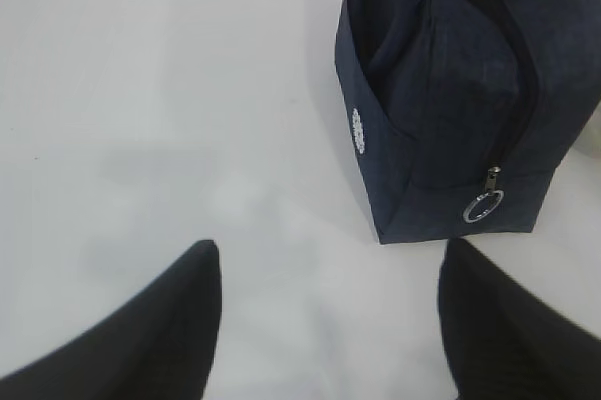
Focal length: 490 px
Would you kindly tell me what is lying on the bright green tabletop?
The surface is actually white, with a dark fabric item on it.
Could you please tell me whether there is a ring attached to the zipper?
Yes, a ring hangs from the zipper pull.
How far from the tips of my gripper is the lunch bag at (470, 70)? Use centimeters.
16.1 cm, roughly.
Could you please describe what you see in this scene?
A dark navy fabric item, which looks like a bag or pouch, rests on a plain white surface toward the upper right. It has a zipper with a metal ring pull and a small white mark on its side. Two dark, blurry gripper fingers reach in from the bottom of the view.
